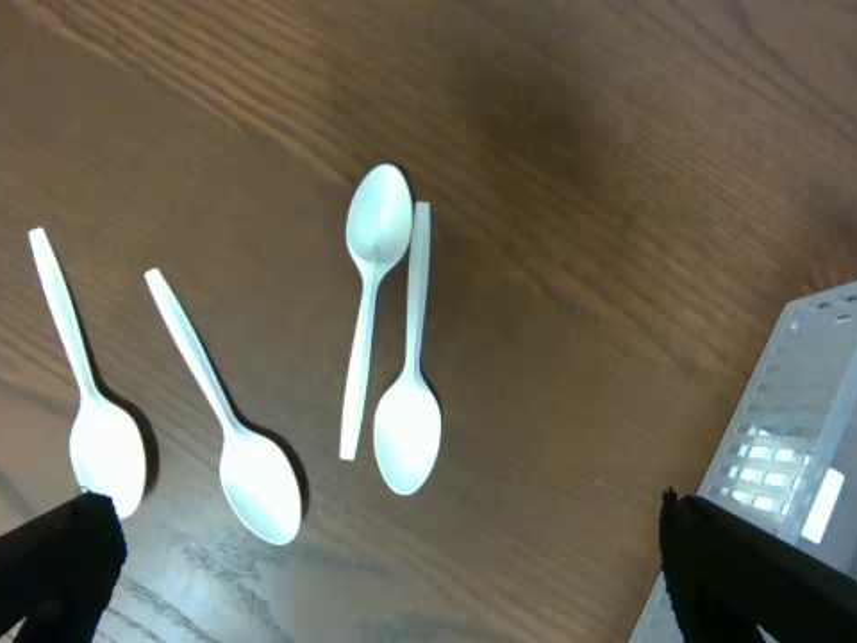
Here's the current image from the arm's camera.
Will moving the gripper forward by 23 centimetres overshoot the white perforated plastic basket at [841, 390] at the fingertips? Yes.
In the wrist camera image, does the slim white plastic spoon at [377, 231] need to be moved right or left to be at the white perforated plastic basket at [841, 390]? Right.
Can you tell me whether moving the gripper 10 centimetres forward would bring its fingertips beyond the slim white plastic spoon at [377, 231]? No.
To put the white perforated plastic basket at [841, 390] at the slim white plastic spoon at [377, 231], which way in the frame must it move? Answer with up or down. Up.
